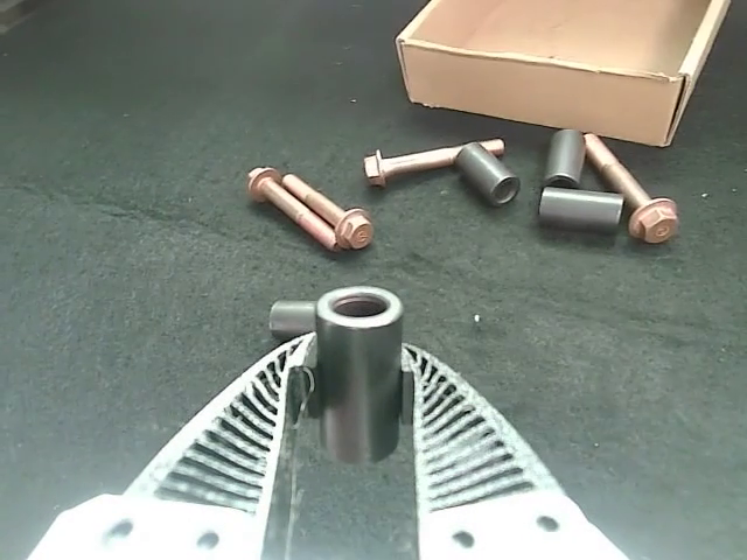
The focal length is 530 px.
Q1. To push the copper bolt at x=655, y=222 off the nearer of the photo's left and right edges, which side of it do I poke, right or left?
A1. Left

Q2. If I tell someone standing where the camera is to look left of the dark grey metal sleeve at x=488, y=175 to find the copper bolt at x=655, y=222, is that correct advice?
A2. No

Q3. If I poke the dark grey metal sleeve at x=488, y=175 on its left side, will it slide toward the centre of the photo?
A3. No

